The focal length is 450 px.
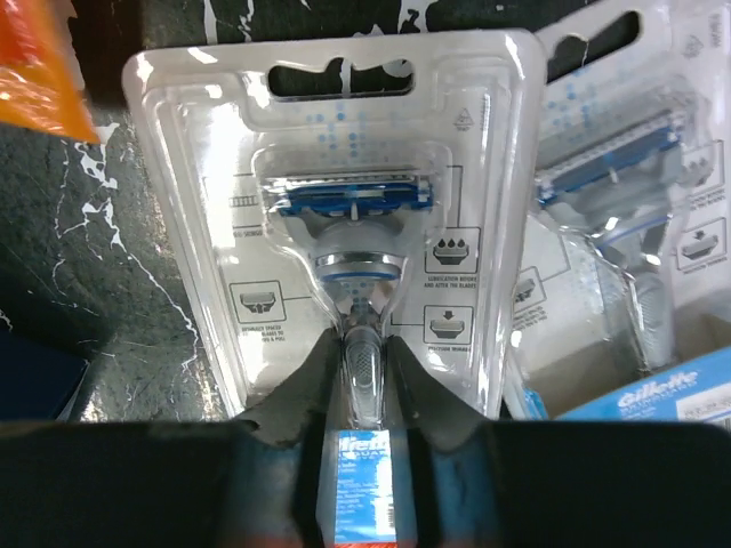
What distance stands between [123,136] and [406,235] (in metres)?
0.080

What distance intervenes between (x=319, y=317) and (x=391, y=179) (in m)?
0.052

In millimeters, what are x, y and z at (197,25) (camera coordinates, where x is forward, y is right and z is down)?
(107, -42, -61)

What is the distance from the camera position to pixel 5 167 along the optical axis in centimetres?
12.0

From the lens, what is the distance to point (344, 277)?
0.119 metres

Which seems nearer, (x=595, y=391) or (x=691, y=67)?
(x=691, y=67)

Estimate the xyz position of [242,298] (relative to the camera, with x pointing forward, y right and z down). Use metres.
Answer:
(0.139, -0.040, 0.006)

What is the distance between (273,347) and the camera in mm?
150

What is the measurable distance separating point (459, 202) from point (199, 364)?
0.110m

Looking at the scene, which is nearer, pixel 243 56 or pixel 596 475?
pixel 596 475

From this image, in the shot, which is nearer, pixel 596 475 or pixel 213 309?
pixel 596 475

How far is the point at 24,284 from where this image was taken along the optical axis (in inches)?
5.49

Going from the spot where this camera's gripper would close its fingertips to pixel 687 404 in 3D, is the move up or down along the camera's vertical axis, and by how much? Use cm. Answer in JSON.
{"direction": "down", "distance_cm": 2.9}

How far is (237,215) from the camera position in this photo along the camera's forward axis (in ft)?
0.410

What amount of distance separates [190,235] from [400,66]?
0.075 metres

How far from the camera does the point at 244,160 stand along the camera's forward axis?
4.65 inches

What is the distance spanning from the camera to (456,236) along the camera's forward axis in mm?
123

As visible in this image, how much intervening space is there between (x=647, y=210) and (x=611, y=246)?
1.4 cm

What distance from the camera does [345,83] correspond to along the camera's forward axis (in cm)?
11.2

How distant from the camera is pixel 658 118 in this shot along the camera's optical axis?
0.126 metres

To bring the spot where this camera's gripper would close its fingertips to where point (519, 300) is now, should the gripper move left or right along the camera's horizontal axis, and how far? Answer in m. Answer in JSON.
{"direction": "right", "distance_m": 0.055}

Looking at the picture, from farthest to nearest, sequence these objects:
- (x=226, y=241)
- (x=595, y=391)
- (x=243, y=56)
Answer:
(x=595, y=391) > (x=226, y=241) > (x=243, y=56)

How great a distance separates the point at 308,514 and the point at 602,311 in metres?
0.142

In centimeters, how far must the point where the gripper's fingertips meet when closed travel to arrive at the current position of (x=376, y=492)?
7.2

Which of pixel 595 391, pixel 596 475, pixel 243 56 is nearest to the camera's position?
pixel 596 475

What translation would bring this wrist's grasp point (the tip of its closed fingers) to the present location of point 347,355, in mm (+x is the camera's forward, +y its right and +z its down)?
(-23, -4, 2)

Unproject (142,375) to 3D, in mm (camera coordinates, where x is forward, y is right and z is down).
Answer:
(163, -84, 35)
